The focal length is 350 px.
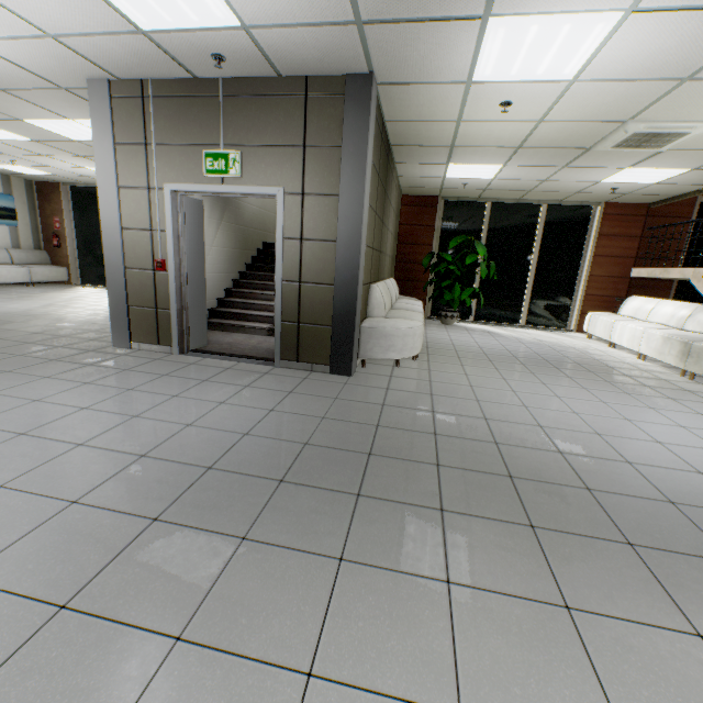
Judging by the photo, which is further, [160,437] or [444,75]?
[444,75]

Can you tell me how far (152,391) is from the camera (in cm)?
351

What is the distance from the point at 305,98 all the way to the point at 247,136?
779 mm

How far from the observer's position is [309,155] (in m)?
3.95

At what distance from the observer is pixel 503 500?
221cm

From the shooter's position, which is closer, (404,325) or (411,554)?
(411,554)

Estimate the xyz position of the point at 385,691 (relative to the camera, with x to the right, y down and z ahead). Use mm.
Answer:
(112, 1132, 1170)

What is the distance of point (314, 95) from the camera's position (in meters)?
3.80

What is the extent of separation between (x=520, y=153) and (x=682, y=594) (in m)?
6.05

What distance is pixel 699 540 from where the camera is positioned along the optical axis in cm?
197

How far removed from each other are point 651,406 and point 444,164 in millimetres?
5152

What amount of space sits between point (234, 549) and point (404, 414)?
204 cm

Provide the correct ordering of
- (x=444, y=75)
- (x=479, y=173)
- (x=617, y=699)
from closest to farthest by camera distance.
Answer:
(x=617, y=699)
(x=444, y=75)
(x=479, y=173)

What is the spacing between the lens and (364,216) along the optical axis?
157 inches

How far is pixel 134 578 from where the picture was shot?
4.95 feet

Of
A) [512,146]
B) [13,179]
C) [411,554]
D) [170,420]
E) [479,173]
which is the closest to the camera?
[411,554]

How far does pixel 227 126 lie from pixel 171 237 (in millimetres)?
1482

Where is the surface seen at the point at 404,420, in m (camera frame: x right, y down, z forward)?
(0.50, 0.64, 3.27)

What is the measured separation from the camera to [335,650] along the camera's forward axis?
1.28 m

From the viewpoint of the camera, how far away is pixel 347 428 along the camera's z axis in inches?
119

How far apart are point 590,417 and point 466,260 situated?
564 cm

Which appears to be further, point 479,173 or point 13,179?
point 13,179

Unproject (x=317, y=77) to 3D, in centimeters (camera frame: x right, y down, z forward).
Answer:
(-36, -293, 375)
